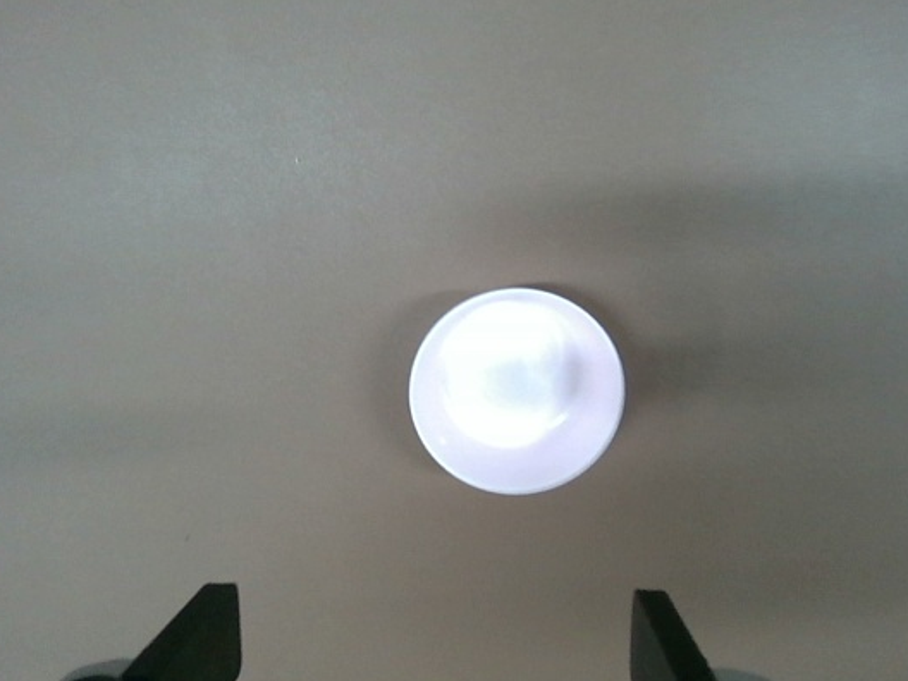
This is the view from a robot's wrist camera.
Q1. If you want to line up with the white bowl @ <516, 389>, is it a left or a right move? Answer in a sentence.
A1. I'd say right.

Q2. How far should the end effector advance along its axis to be level with the white bowl @ <516, 389>? Tell me briefly.
A2. Estimated 0.249 m.

Q3. In camera terms, does the TCP go up or down to point at the white bowl @ <516, 389>? Tell me briefly.
A3. Needs to go up.

